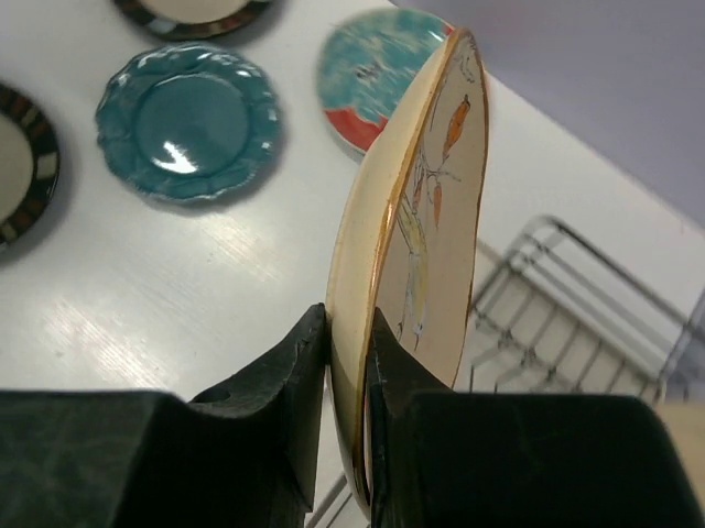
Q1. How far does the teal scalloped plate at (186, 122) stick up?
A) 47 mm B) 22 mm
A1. B)

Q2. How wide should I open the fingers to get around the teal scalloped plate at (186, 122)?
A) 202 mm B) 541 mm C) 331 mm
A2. A)

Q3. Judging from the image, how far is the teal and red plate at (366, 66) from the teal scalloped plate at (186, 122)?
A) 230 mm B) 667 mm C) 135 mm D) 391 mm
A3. A)

